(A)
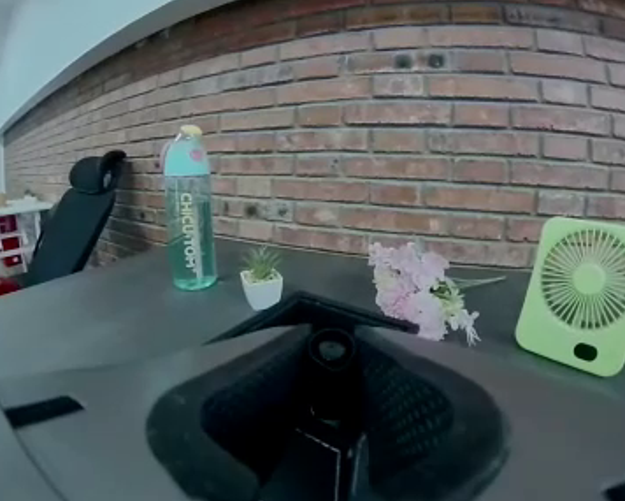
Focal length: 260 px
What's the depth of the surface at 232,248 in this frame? Approximately 27.1 inches.
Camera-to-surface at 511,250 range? 19.0 inches from the camera.
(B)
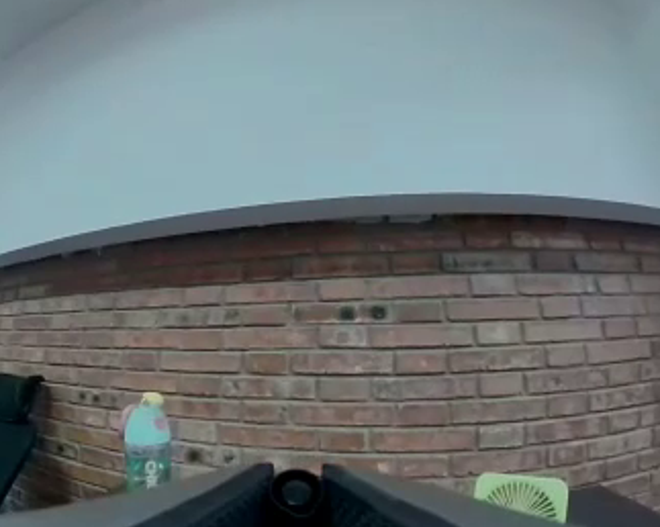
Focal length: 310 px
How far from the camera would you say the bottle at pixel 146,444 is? It's about 15.1 inches away.
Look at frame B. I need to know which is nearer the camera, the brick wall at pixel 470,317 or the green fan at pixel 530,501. The nearer one is the green fan.
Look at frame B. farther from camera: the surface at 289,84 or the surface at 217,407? The surface at 289,84 is deeper.
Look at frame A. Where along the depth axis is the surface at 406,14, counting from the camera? The surface at 406,14 sits about 16.5 inches away.
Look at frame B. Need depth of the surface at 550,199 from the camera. Roughly 25.2 inches from the viewpoint.
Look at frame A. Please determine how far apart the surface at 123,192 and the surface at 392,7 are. Straight line: 44.4 inches.
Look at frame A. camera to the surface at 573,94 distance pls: The surface at 573,94 sits about 13.2 inches away.
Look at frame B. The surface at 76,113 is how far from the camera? Looks like 35.9 inches.
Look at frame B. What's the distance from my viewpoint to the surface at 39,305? It's roughly 32.7 inches from the lens.
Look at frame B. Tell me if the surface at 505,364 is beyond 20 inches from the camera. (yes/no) yes
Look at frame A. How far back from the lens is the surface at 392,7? The surface at 392,7 sits about 16.7 inches away.
